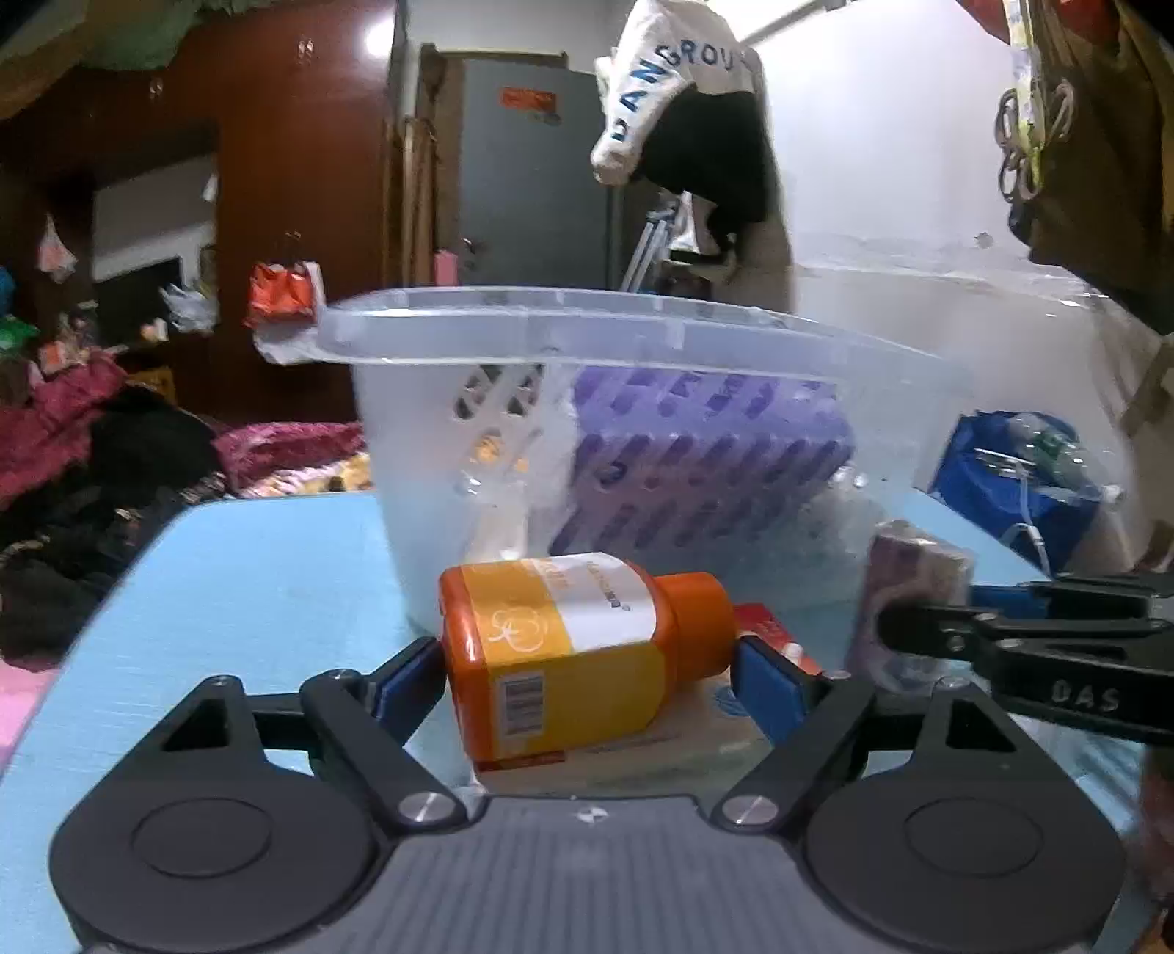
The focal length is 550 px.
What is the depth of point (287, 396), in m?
2.11
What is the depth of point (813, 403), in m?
0.19
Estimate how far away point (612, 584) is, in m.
0.14
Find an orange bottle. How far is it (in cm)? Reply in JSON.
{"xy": [560, 650], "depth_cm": 12.3}
